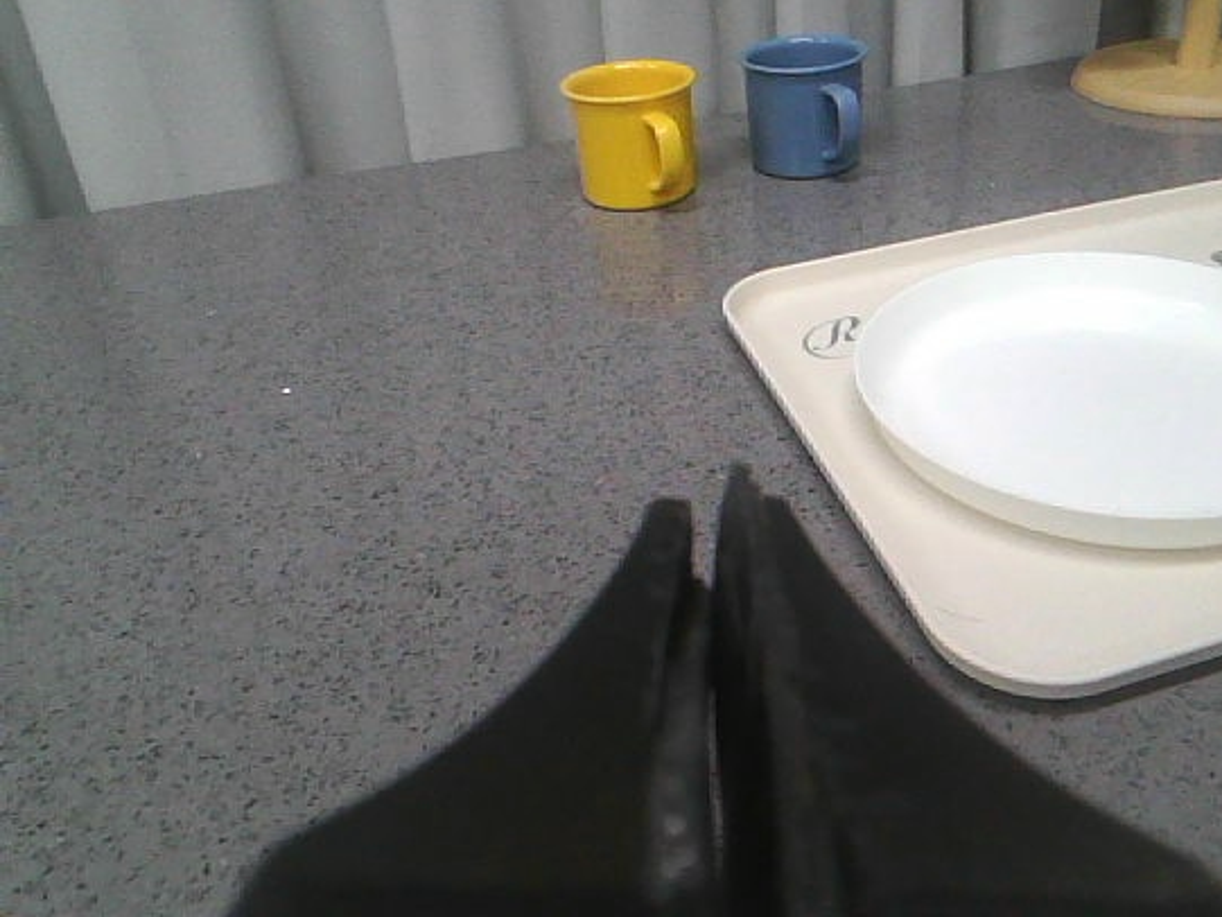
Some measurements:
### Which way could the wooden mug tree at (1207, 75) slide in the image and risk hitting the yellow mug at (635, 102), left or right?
left

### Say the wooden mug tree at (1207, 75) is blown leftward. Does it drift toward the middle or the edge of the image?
the middle

